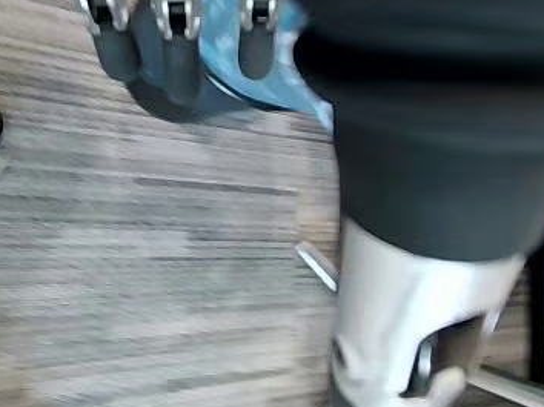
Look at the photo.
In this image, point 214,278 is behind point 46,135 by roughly 13.3 centimetres.
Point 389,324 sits 10.4 centimetres from the camera.
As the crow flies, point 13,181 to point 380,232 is 54.4 centimetres.
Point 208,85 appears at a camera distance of 43.3 centimetres.
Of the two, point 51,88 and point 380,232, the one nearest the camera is point 380,232.
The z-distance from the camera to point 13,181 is 51.6 centimetres.
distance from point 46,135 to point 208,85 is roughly 23.5 centimetres
